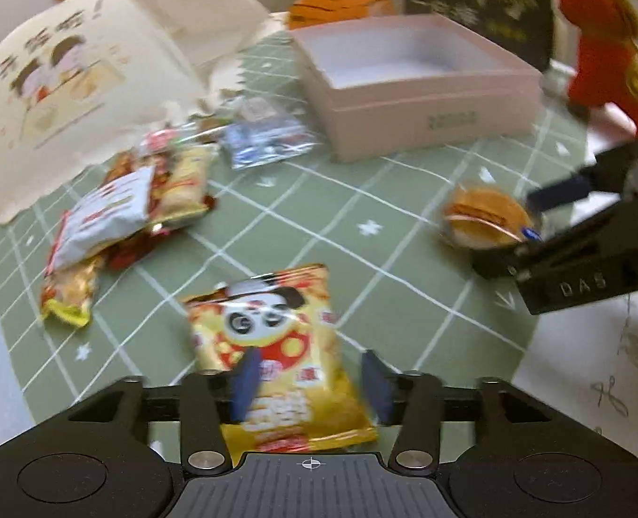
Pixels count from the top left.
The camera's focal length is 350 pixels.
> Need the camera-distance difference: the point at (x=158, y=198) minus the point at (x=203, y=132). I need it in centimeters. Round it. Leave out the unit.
-9
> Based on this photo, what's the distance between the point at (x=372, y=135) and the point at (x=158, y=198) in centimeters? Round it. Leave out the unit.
17
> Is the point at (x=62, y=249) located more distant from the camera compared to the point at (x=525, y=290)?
yes
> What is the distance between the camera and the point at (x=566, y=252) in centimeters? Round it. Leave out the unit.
12
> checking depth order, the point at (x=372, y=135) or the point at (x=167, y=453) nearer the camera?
point at (x=167, y=453)
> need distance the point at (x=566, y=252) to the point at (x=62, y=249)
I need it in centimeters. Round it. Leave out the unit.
31
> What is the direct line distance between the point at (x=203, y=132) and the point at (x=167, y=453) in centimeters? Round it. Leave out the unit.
29
